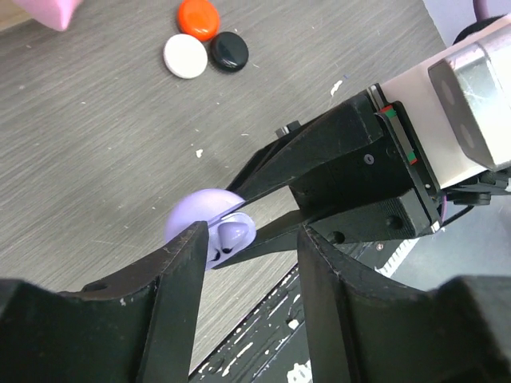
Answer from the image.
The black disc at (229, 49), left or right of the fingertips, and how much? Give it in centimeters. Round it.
Left by 3 cm.
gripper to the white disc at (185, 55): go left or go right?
Left.
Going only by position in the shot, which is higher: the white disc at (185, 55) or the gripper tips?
The white disc at (185, 55).
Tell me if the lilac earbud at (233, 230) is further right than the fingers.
Nope.
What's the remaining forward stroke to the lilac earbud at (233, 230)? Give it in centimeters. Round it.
1 cm.
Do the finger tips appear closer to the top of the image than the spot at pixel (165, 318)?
Yep.
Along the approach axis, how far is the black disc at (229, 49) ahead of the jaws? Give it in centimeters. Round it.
29 cm.
